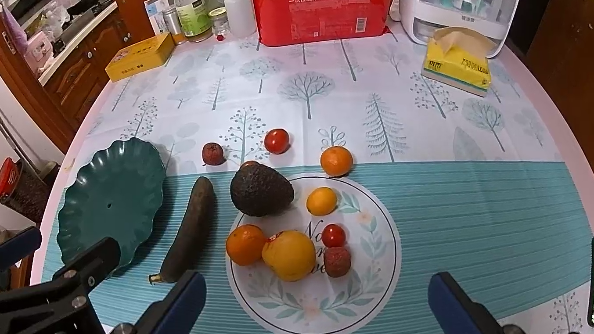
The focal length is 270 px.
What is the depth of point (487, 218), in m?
0.304
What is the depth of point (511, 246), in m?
0.283
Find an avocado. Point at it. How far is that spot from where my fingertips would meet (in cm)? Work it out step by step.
Where the fingertips would meet: pixel (318, 269), depth: about 12.9 cm
Avocado: pixel (260, 191), depth: about 28.0 cm
Ahead = object depth - fingertip depth = 28.0 - 12.9 = 15.1 cm
Right of the fingertips: about -6.0 cm
Down from the fingertips: about -4.1 cm
Straight-line distance = sqrt(ahead^2 + right^2 + down^2) = sqrt(15.1^2 + (-6.0)^2 + (-4.1)^2) = 16.8 cm
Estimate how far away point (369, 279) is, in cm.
27.7
